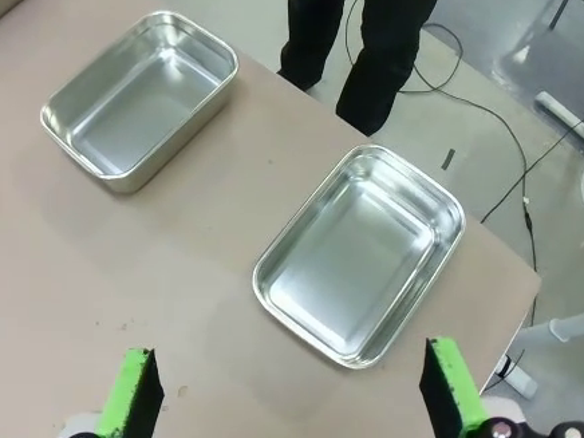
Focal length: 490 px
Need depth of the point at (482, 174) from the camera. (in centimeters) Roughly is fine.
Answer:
About 155 centimeters.
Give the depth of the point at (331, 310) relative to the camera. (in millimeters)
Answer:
About 437 millimeters.
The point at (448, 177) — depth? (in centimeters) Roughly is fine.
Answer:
About 153 centimeters.
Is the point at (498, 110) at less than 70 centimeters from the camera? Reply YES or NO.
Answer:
NO.
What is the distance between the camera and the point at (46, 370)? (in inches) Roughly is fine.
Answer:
About 15 inches.
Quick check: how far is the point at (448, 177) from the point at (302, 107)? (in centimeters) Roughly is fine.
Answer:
About 114 centimeters.
